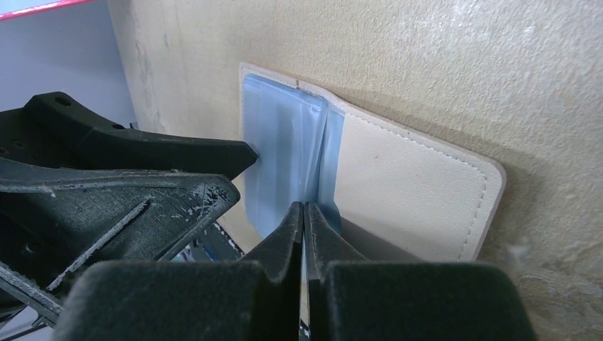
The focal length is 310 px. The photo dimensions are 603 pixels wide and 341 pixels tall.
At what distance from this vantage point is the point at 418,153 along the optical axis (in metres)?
0.10

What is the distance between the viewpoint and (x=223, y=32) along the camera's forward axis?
19.8cm

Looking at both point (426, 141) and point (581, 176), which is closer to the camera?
point (581, 176)

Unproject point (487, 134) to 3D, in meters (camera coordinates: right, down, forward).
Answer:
(0.050, -0.012, 0.085)

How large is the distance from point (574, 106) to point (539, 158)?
0.55 inches

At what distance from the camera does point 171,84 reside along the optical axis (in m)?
0.33

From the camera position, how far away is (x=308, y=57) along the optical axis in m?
0.14

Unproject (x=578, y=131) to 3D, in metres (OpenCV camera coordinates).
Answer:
(0.062, -0.010, 0.069)

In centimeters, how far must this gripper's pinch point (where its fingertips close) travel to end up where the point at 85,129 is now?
12.5

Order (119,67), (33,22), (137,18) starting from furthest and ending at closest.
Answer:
1. (119,67)
2. (33,22)
3. (137,18)

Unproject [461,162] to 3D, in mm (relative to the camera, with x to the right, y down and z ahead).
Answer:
(45, -4, 91)

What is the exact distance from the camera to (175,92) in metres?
0.33

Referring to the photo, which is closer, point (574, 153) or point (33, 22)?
point (574, 153)

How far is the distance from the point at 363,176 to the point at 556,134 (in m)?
0.07

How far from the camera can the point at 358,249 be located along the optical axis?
5.57 inches

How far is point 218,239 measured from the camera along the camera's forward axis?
34.1 cm

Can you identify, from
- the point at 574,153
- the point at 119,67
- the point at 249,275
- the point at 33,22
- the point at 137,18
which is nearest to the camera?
the point at 249,275

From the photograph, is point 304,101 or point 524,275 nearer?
point 524,275

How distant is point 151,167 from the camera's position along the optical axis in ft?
0.56

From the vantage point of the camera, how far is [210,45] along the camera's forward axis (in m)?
0.22

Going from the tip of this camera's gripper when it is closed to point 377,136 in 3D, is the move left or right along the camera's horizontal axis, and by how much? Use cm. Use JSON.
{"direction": "right", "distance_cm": 2.8}

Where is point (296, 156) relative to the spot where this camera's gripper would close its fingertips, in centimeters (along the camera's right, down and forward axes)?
(-0.4, -2.5, 0.7)

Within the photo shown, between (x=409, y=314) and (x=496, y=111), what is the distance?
7.2cm

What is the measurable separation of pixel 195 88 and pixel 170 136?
118 mm

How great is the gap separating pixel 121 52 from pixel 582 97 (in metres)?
0.65

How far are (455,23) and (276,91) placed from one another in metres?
0.09

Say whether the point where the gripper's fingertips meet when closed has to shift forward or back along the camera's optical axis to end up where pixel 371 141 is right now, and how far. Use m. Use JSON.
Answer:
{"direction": "back", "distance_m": 0.032}
